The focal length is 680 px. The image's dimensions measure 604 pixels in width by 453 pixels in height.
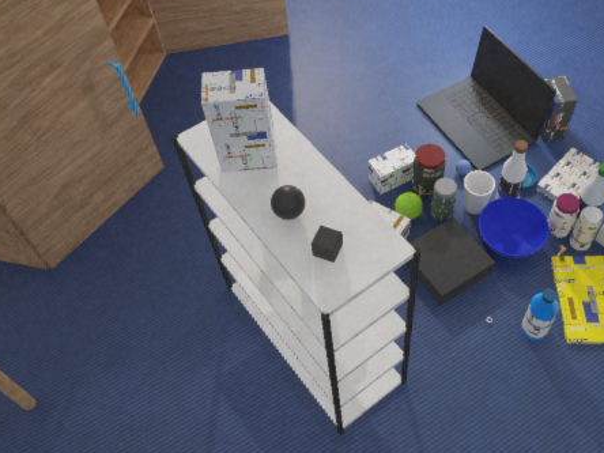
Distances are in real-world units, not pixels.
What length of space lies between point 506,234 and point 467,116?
417 mm

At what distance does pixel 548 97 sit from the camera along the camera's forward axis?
1759 mm

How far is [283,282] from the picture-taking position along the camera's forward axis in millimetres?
1217

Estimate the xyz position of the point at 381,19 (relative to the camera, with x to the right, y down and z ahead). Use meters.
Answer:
(0.269, -0.693, 2.234)

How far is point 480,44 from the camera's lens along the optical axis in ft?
6.342

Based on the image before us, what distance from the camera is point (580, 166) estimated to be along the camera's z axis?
70.89 inches

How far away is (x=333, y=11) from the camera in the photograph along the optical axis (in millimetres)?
2273

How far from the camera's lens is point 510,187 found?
169.6 centimetres

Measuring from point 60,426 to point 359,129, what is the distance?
1083 millimetres

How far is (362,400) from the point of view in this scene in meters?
1.514

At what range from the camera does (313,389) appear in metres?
1.540

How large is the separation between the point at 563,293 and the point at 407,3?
1.175 m

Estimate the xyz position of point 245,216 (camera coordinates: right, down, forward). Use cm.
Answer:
(-9.0, -1.6, 113.1)
